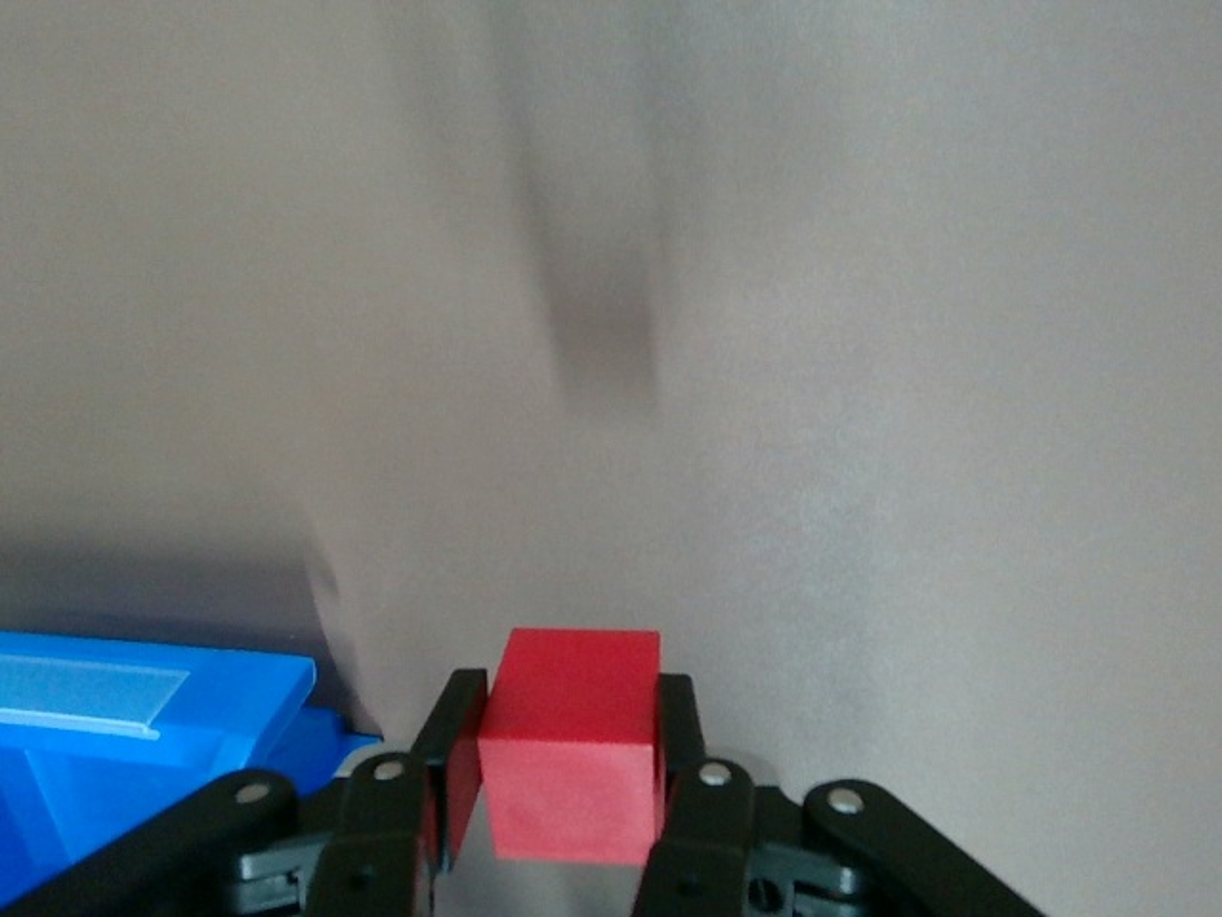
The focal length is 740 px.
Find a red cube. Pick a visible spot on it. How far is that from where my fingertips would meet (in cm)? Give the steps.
Where the fingertips would meet: at (570, 746), depth: about 16.4 cm
Red cube: at (571, 744), depth: about 13.3 cm
Forward = object depth - fingertip depth = 13.3 - 16.4 = -3.1 cm
Right of the fingertips: about 0.2 cm
Down from the fingertips: about -1.2 cm
Distance = sqrt(forward^2 + right^2 + down^2) = sqrt((-3.1)^2 + 0.2^2 + (-1.2)^2) = 3.3 cm
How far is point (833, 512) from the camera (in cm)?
25.6
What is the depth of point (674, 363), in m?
0.247
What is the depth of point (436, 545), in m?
0.293
